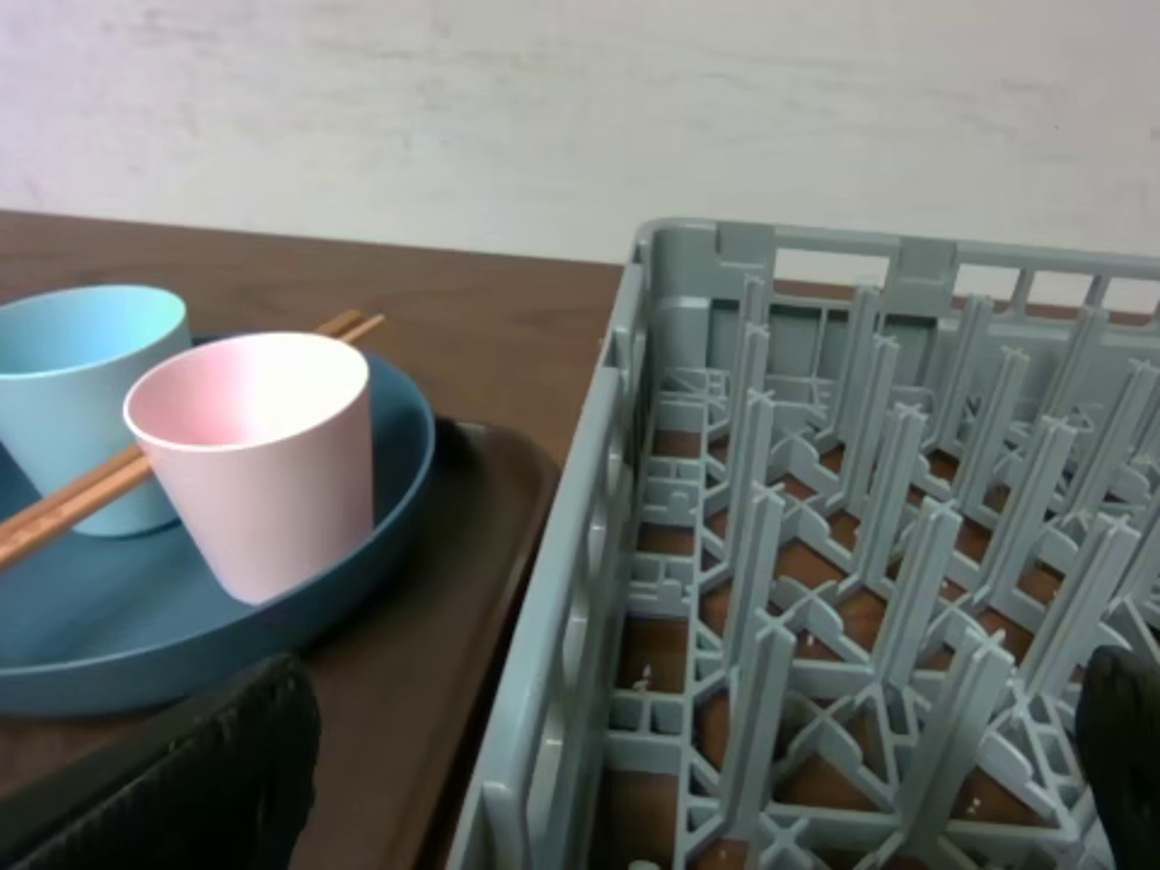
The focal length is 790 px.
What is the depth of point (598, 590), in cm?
23.0
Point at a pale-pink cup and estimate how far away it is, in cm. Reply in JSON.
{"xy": [247, 412], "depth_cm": 29.9}
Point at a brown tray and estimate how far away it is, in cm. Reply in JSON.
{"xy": [404, 665], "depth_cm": 28.0}
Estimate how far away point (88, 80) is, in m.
0.560
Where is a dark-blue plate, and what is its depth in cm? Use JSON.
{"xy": [102, 627], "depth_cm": 28.2}
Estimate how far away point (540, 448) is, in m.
0.386
